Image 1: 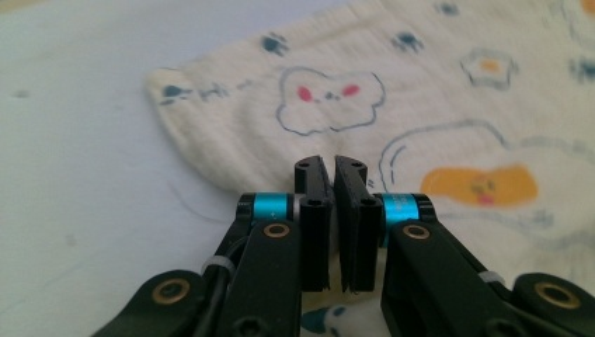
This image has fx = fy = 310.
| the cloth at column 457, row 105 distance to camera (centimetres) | 15.4 |
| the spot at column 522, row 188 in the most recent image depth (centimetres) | 12.8 |
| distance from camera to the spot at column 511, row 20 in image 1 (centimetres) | 19.1 |
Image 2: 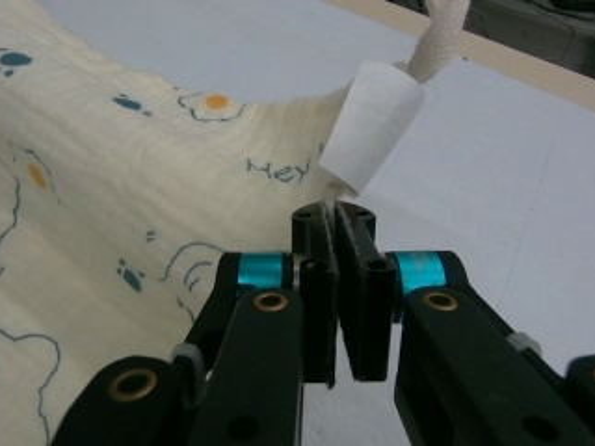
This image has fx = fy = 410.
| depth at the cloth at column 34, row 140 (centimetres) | 16.7 |
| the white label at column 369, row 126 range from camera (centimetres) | 15.0 |
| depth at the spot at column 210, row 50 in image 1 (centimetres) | 18.2 |
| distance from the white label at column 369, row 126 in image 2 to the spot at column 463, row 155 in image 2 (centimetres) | 9.9 |
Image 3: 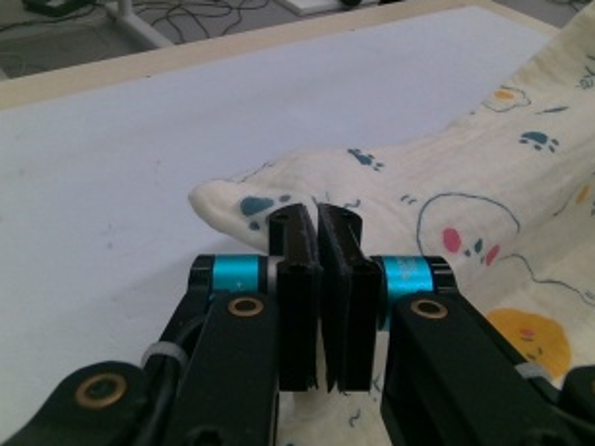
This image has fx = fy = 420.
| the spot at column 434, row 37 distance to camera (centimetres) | 41.0 |
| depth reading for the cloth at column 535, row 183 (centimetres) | 18.6 |
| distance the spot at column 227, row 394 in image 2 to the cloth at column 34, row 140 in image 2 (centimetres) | 16.6 |
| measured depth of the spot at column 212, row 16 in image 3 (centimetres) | 194.0 |
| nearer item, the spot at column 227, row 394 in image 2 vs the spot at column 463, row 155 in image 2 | spot at column 227, row 394 in image 2 |
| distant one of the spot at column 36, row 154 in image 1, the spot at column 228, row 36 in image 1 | spot at column 228, row 36 in image 1 |
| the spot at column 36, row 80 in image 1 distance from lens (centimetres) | 17.2 |
